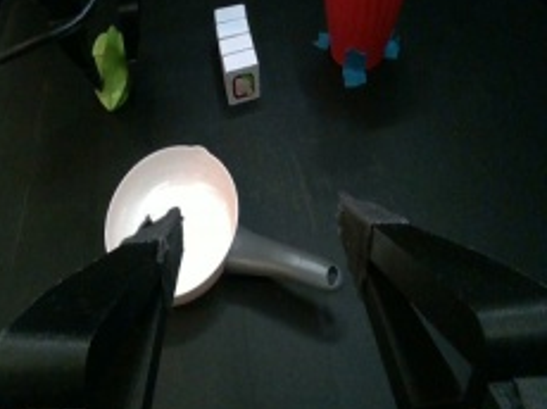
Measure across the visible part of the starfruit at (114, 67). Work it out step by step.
Physical span ≈ 3.4 cm
Endpoints: (98, 69), (126, 66)
Apparent span = √((126 − 98)² + (69 − 66)²) = 28 px
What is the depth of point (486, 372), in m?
0.071
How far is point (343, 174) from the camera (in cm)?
37.4
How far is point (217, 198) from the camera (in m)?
0.362
